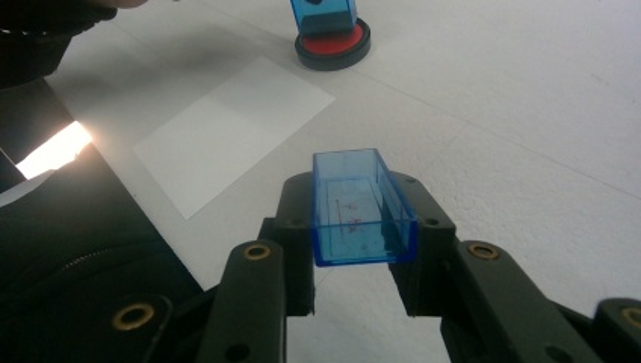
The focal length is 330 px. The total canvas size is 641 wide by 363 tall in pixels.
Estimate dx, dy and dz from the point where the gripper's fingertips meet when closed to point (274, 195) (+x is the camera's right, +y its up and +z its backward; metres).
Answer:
(-0.040, -0.004, -0.112)

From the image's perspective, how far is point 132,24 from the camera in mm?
406

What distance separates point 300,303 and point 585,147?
0.215 metres

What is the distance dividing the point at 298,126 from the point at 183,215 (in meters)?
0.107

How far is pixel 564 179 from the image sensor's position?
193 millimetres

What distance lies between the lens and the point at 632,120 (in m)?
0.206

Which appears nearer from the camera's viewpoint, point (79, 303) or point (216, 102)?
point (79, 303)

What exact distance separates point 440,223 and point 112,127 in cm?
31.9

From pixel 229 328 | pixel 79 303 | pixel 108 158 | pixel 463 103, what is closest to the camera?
pixel 229 328

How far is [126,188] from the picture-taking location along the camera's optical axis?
0.255 metres

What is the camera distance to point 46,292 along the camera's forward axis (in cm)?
20.0

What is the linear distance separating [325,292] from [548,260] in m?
0.118

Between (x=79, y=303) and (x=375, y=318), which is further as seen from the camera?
(x=79, y=303)

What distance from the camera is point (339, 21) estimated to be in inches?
10.85

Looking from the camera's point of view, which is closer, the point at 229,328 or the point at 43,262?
the point at 229,328

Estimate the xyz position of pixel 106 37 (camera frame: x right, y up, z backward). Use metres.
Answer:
(-0.262, 0.177, -0.401)

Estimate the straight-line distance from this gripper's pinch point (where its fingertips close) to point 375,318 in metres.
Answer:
0.089

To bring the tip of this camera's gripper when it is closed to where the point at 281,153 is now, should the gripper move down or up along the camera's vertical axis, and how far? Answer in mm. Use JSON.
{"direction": "up", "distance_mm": 27}

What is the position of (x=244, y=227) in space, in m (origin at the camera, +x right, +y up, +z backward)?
(-0.050, -0.031, -0.215)

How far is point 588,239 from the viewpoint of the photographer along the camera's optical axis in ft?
0.563

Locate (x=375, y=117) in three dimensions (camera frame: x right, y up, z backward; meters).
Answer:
(0.042, 0.048, -0.248)

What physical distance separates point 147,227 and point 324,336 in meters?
0.146

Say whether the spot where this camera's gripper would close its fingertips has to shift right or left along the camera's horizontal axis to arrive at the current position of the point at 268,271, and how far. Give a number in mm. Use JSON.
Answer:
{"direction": "left", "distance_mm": 19}

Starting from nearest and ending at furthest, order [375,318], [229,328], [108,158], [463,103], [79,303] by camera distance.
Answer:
1. [229,328]
2. [375,318]
3. [79,303]
4. [463,103]
5. [108,158]

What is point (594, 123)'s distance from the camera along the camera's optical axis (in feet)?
0.689

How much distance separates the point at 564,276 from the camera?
16.4 cm

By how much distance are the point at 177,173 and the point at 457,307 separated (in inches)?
9.17
